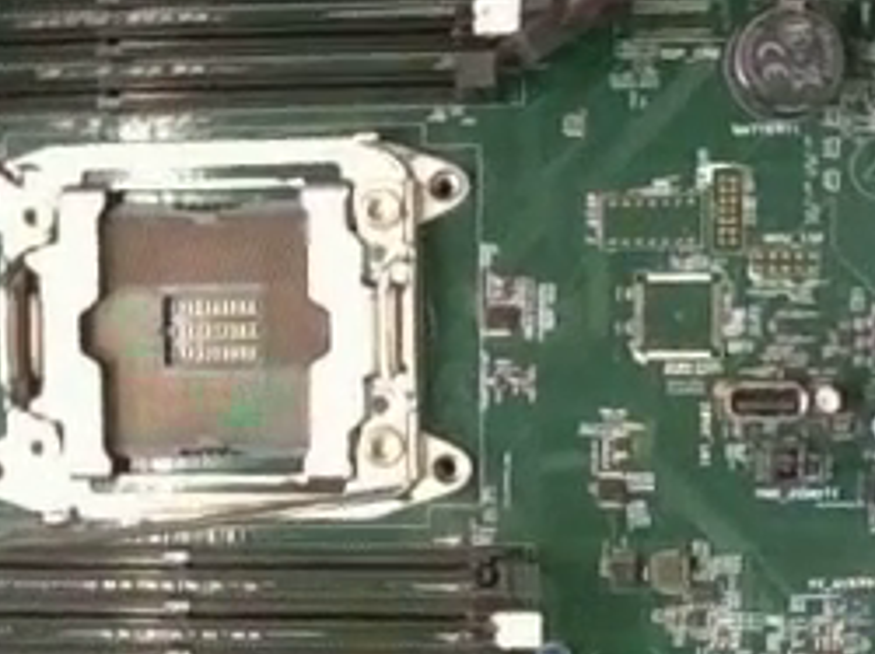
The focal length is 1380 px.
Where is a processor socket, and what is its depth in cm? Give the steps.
Location: (211, 299)
Opposite edges: (0, 334), (417, 325)
Size in the image = sqrt((417 - 0)**2 + (334 - 325)**2) = 417 px
Actual size ~ 8.5 cm
Depth = focal length * actual size / size in the image = 1380 * 8.5 / 417 = 28.1 cm
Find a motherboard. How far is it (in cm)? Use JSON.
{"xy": [131, 428], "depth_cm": 28.1}
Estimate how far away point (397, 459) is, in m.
0.28
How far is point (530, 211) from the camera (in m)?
0.28
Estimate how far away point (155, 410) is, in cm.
28.1
